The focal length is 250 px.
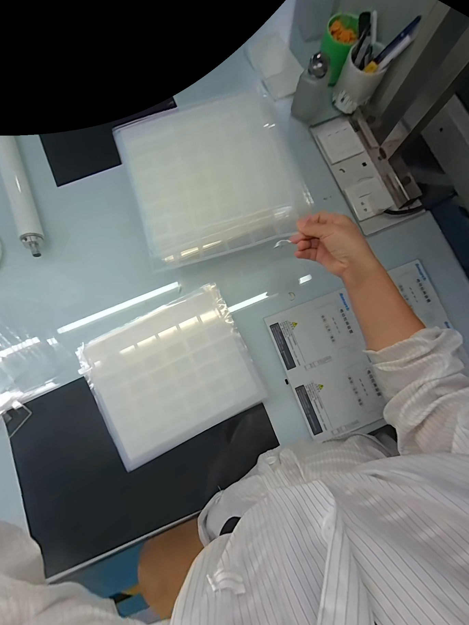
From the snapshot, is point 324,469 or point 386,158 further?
point 386,158

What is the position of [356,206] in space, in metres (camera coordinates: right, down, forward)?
(0.285, -0.247, 0.588)

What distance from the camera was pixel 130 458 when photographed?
0.442m

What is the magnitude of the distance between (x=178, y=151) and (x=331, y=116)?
1.408 ft

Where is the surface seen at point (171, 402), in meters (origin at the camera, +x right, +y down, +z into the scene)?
(-0.113, 0.162, 0.455)

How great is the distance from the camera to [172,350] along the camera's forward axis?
1.539ft

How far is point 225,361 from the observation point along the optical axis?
46.9 centimetres

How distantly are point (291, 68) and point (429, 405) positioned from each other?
2.759ft

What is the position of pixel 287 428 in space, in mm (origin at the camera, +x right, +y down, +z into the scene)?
(105, 231, 502)

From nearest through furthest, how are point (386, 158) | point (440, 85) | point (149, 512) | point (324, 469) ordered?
1. point (324, 469)
2. point (440, 85)
3. point (149, 512)
4. point (386, 158)

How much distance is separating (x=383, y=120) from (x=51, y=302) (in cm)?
86.7

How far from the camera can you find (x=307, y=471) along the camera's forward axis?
1.068ft

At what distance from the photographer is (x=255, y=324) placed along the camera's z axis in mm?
525

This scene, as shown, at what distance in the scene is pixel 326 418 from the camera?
1.644 ft

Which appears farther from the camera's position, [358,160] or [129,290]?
[358,160]

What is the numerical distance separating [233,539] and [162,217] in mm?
432

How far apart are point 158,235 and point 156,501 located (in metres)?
0.535

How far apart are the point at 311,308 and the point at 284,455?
286 mm

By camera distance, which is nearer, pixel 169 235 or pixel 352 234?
pixel 352 234

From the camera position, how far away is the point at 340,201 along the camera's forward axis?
23.00 inches

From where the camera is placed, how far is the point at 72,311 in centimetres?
53.4

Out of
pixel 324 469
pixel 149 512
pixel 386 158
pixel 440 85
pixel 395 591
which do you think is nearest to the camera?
pixel 395 591

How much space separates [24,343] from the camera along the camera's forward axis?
516 mm
